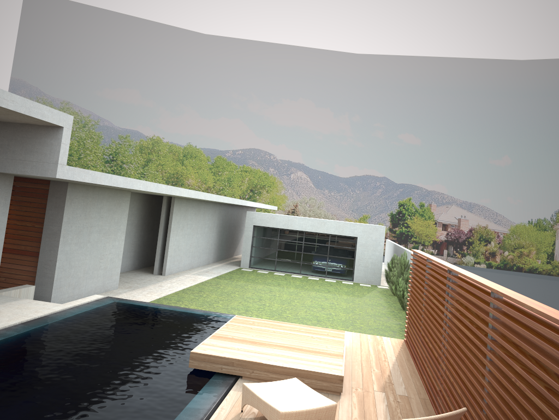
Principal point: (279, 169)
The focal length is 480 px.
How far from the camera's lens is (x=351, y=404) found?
5.74 meters

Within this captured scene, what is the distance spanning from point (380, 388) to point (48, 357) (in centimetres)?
436

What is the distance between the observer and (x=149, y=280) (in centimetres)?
1663

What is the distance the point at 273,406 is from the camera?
470cm

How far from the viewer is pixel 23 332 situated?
717 centimetres

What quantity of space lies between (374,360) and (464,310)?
329 centimetres

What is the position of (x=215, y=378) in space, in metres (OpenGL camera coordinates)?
(-0.81, -2.65, -6.13)

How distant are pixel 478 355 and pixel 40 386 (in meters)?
4.56

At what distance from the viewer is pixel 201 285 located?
665 inches

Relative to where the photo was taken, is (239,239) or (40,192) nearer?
(40,192)

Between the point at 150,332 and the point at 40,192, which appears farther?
the point at 40,192

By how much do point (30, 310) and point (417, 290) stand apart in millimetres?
6722

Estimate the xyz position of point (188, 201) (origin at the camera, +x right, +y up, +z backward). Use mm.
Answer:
(-3756, -1323, -19934)

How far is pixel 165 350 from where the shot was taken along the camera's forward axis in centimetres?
704

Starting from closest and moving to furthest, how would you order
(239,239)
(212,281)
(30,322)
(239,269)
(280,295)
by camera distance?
1. (30,322)
2. (280,295)
3. (212,281)
4. (239,269)
5. (239,239)

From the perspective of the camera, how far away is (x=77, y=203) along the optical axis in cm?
1194

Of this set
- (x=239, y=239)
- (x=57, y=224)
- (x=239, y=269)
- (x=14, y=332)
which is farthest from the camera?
(x=239, y=239)

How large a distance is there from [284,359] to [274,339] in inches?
37.7

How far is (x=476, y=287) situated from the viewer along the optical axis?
4.67 m

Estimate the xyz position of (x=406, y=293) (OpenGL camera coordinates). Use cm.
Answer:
(391, -382, -1481)

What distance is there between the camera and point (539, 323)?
2999mm

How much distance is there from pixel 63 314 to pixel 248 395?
15.9 feet

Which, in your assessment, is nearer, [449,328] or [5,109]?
[449,328]
